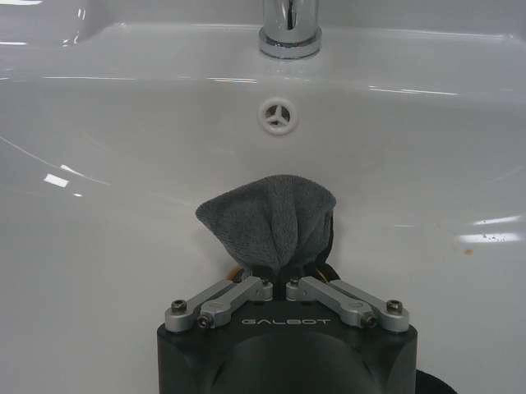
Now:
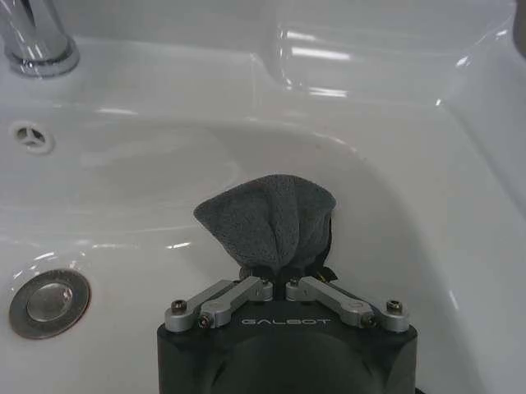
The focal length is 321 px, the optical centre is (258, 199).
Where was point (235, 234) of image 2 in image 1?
moved
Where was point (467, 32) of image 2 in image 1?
out of view
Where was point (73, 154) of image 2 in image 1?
[314, 136]
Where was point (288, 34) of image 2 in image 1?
out of view
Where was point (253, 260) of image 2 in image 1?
moved
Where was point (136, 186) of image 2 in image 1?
[370, 176]
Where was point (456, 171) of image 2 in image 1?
out of view
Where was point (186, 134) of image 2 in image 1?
[446, 114]
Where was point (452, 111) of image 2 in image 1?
out of view
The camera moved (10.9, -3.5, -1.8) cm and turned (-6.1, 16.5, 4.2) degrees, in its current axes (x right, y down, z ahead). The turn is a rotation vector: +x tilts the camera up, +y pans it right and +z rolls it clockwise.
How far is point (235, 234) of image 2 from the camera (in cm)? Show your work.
Match in image 1: it moved, so can't triangulate
Depth ≈ 18.2 cm
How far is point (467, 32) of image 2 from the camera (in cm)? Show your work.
Match in image 1: out of view, so can't triangulate
Depth ≈ 27.1 cm
